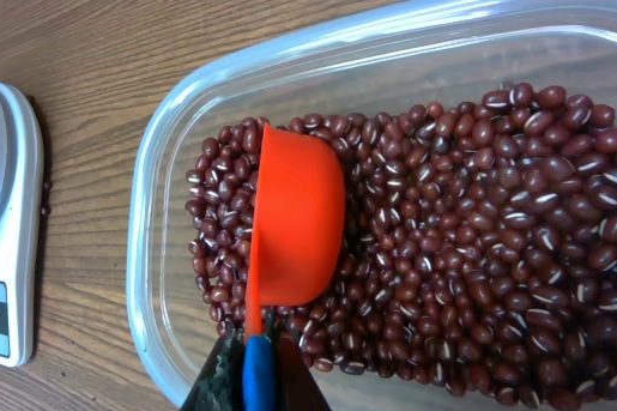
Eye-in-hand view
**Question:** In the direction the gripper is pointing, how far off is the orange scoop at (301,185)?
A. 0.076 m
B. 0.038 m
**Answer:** B

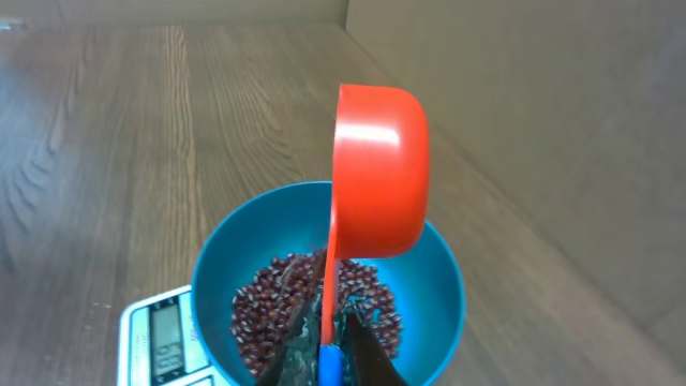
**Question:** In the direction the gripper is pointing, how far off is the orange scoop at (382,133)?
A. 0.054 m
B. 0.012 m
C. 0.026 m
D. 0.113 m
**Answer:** C

